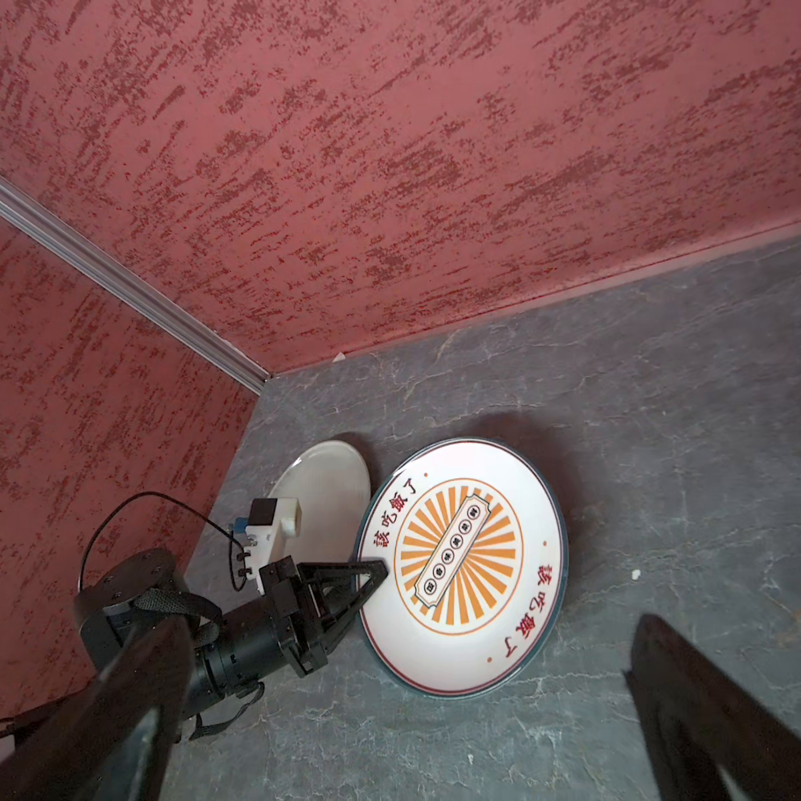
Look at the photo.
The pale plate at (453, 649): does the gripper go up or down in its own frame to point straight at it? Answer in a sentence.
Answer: In the tool frame, pointing straight at the pale plate at (453, 649) requires the gripper to move down.
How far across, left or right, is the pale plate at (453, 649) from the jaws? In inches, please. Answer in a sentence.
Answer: The side offset from the fingertips to the pale plate at (453, 649) works out to 1.8 in to the right.
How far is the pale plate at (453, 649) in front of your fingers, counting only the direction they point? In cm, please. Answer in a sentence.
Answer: The gripper's remaining advance to be level with the pale plate at (453, 649) is 18.1 cm.
